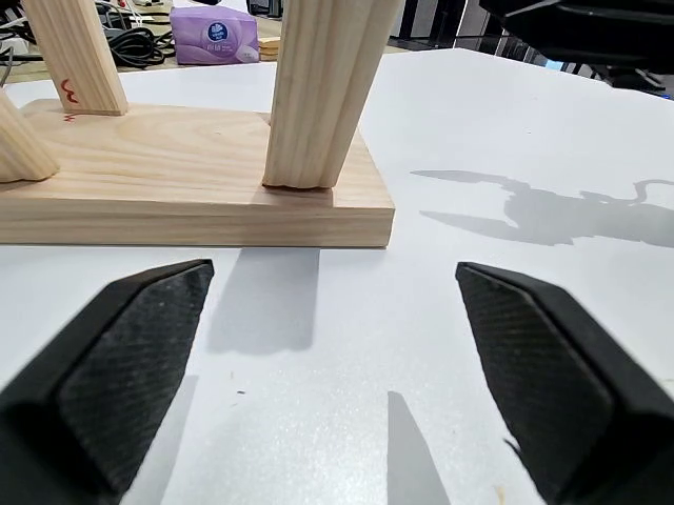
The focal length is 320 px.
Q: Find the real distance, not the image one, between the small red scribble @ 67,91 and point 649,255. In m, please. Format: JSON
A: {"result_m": 0.397}
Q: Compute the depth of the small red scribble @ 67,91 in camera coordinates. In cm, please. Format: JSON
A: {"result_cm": 21.1}
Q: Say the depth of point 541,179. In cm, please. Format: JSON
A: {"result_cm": 27.8}
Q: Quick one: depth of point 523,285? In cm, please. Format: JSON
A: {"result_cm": 6.9}
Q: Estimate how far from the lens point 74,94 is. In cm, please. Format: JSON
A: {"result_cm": 21.3}
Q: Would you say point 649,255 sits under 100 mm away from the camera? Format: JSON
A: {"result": false}
